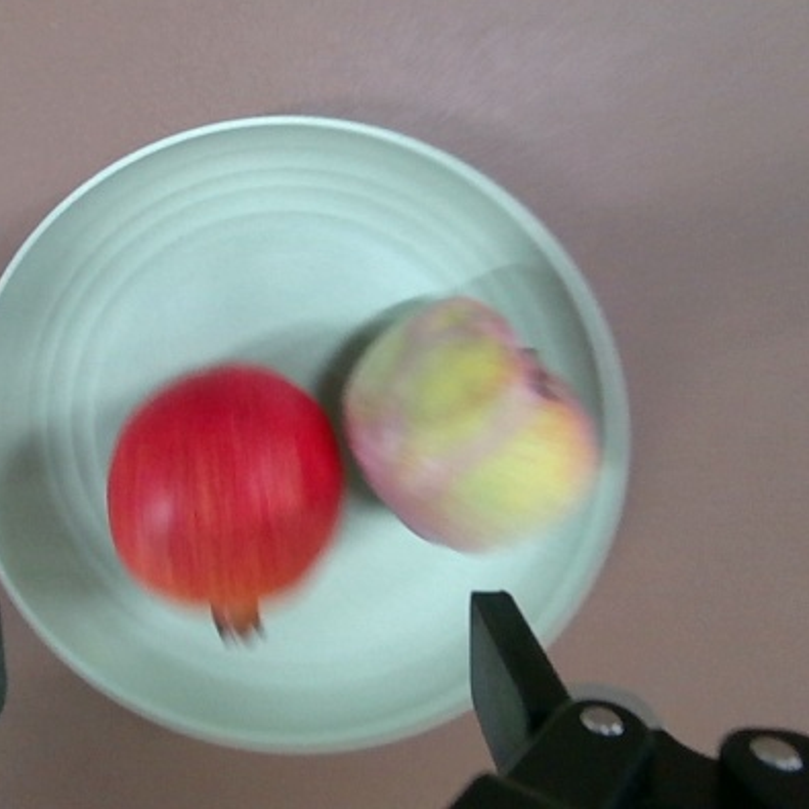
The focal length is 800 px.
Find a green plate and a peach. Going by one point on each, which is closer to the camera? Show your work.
Green plate: at (144, 279), depth ~ 27.8 cm
Peach: at (470, 422), depth ~ 21.5 cm
Compare the depths: 21.5 < 27.8
Closer: peach
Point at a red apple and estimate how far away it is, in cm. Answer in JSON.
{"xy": [226, 490], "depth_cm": 22.5}
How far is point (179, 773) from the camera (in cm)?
31.6
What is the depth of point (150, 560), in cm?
23.0
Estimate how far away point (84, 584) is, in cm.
29.3
